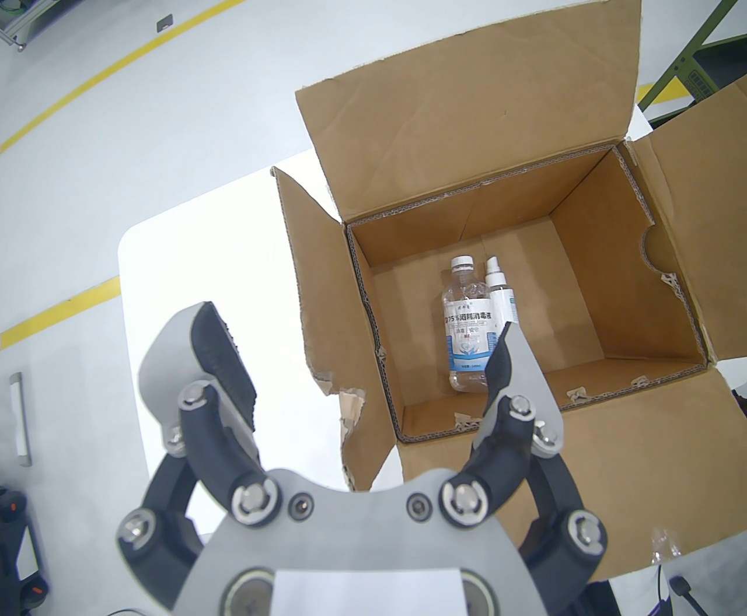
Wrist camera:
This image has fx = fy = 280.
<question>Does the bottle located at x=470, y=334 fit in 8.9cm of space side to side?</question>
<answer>yes</answer>
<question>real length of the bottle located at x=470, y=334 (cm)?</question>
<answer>18.3cm</answer>
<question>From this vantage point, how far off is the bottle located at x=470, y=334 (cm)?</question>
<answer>35.2cm</answer>
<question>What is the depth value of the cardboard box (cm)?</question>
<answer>26.1cm</answer>
